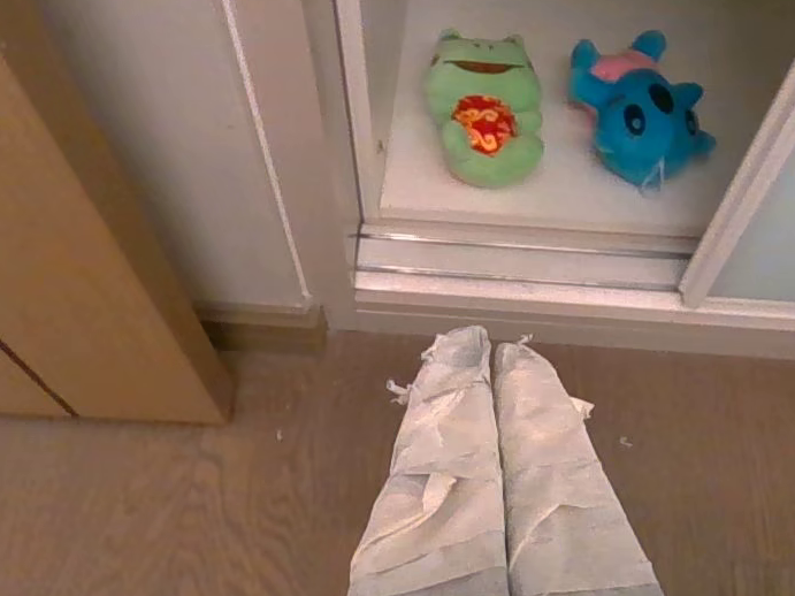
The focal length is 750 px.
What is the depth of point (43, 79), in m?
0.38
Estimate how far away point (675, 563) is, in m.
0.70
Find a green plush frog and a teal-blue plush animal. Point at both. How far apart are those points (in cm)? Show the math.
Green plush frog: pixel (481, 86), depth ~ 76.8 cm
Teal-blue plush animal: pixel (649, 138), depth ~ 73.5 cm
Offset in the image plane ~ 17.5 cm
Depth offset = 76.8 - 73.5 = 3.3 cm
Distance = sqrt(offset in the image plane**2 + depth offset**2) = sqrt(17.5**2 + 3.3**2) = 17.8 cm
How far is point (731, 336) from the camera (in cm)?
77.5
